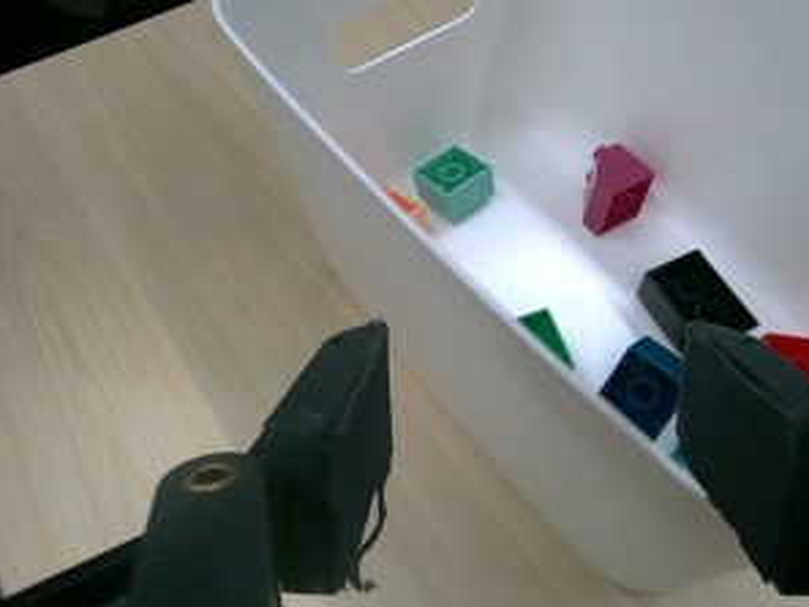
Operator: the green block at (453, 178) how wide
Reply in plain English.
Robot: To grasp the green block at (453, 178), the gripper must open about 1.5 inches.
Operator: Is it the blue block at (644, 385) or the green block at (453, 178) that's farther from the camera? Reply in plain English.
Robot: Between the green block at (453, 178) and the blue block at (644, 385), the one that lies farther from the camera is the green block.
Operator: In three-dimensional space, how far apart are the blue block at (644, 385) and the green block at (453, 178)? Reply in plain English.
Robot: In the real scene, the blue block at (644, 385) and the green block at (453, 178) are separated by 6.1 inches, point to point.
